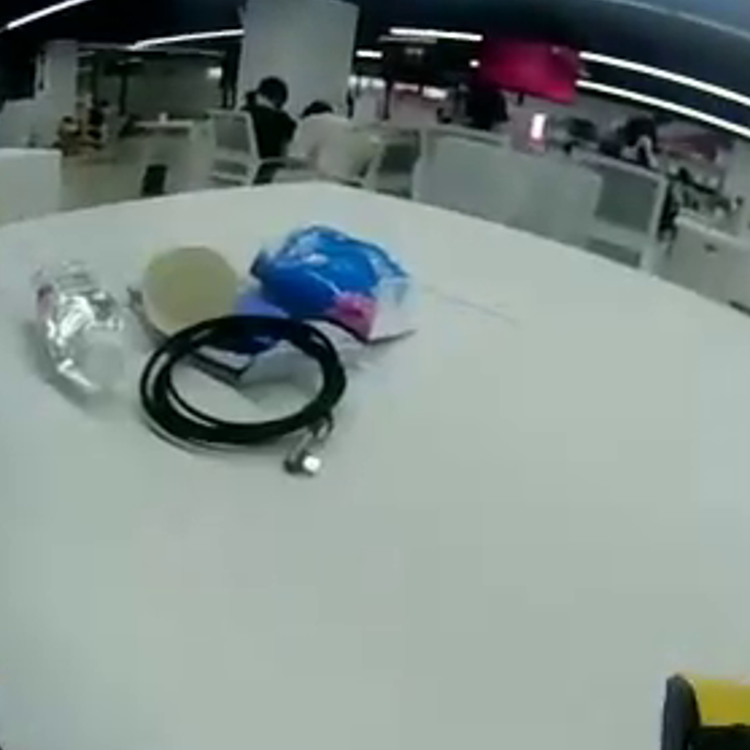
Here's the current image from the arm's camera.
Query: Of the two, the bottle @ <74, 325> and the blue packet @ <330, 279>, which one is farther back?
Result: blue packet
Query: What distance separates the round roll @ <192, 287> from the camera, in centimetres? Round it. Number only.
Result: 40
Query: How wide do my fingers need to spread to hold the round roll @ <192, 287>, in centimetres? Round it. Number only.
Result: 7
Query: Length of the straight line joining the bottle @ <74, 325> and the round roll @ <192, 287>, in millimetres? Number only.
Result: 92
